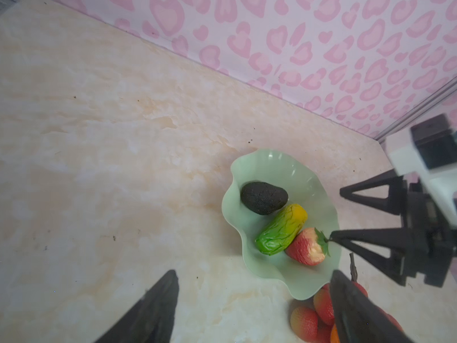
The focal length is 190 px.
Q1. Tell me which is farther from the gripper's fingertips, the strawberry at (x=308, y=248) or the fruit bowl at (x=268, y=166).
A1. fruit bowl

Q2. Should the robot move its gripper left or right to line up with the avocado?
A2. right

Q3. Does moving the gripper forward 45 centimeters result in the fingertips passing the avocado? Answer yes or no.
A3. Yes.

